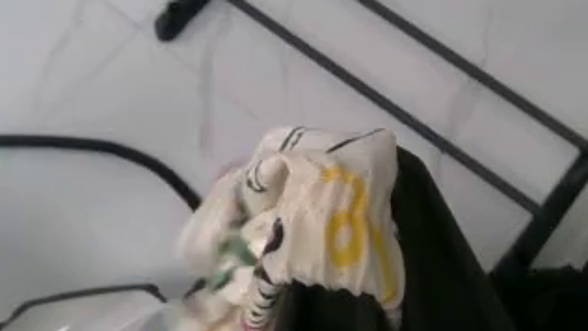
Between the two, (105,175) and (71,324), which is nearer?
(71,324)

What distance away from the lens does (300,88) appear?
1.055 metres

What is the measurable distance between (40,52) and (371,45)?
1.954ft

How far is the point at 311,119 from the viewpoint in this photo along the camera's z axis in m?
1.030

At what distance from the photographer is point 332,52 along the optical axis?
1.073m

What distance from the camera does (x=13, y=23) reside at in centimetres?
112.6

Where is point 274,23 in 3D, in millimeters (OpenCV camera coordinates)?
(-34, -256, 1096)

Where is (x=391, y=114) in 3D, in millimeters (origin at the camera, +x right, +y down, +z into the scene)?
(167, -87, 1027)

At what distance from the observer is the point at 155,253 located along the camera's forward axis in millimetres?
978

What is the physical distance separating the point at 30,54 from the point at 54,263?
0.387 m

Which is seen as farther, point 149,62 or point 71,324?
point 149,62

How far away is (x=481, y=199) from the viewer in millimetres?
976

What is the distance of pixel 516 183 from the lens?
0.980 meters

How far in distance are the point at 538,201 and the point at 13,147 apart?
0.887 metres

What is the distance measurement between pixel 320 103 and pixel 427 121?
18.4 cm

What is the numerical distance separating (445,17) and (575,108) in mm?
278

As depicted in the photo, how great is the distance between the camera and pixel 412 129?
3.338 ft

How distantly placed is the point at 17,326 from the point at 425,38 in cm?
78.2

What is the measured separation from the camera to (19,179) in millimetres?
1030

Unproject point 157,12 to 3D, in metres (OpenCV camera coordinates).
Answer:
(-0.250, -0.281, 1.120)
